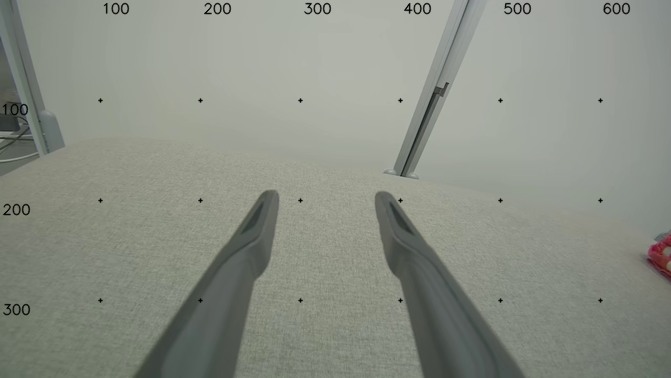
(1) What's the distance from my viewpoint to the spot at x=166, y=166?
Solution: around 33.6 centimetres
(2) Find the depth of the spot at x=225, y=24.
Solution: around 57.5 centimetres
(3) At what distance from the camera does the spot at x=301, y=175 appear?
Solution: around 38.4 centimetres
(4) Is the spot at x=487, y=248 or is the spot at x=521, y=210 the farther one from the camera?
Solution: the spot at x=521, y=210
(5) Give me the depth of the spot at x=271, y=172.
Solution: around 37.3 centimetres
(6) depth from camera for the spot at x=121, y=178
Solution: around 29.5 centimetres
